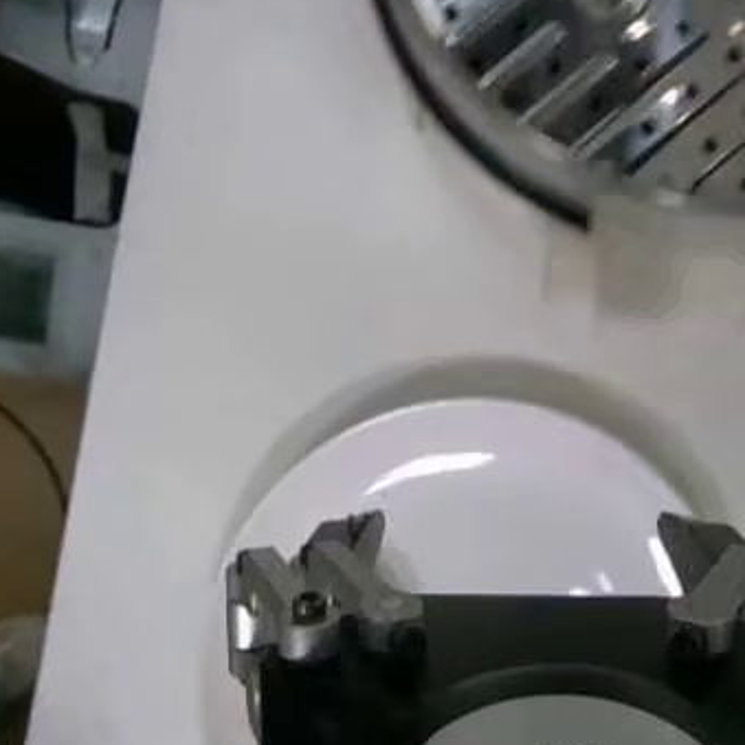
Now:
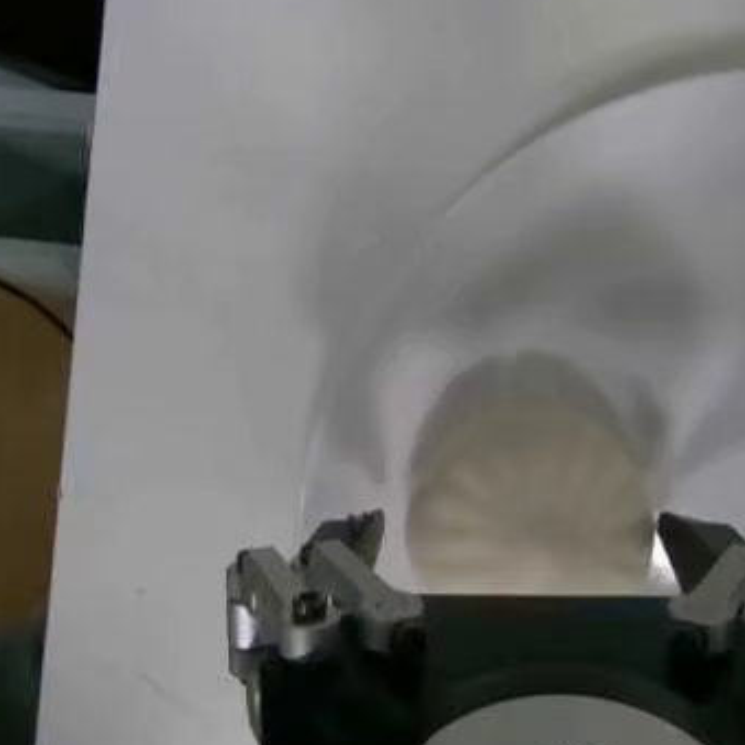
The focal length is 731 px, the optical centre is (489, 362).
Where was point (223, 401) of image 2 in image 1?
[163, 550]
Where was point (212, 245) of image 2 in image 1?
[163, 454]
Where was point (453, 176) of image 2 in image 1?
[313, 424]
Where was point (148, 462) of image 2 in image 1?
[113, 586]
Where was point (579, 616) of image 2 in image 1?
on the gripper
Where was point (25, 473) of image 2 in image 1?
out of view
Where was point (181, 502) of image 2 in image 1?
[132, 611]
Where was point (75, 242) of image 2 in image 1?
[33, 342]
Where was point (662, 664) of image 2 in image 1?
on the gripper
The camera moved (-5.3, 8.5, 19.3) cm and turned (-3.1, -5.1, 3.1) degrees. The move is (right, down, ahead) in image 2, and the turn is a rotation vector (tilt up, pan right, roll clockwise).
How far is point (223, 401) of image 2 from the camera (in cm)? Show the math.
Same point in image 1: (163, 550)
Lens distortion: small
Corrected for the turn = (163, 550) rotated by (3.1, 5.1, -3.1) degrees = (251, 518)
Disparity in y = 518 - 401 = 117 px
Pixels from centre = 518 - 362 = 156 px
Depth = (focal length × move down - pixels from centre × move ahead) / disparity = (731 × 8.5 - 156 × 19.3) / 117 = (6213.5 - 3010.8) / 117 = 3202.7 / 117 = 27.4 cm
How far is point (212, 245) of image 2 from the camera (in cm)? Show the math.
Same point in image 1: (163, 454)
Lens distortion: small
Corrected for the turn = (163, 454) rotated by (3.1, 5.1, -3.1) degrees = (244, 427)
Disparity in y = 427 - 245 = 182 px
Pixels from centre = 427 - 362 = 65 px
Depth = (focal length × move down - pixels from centre × move ahead) / disparity = (731 × 8.5 - 65 × 19.3) / 182 = (6213.5 - 1254.5) / 182 = 4959 / 182 = 27.2 cm
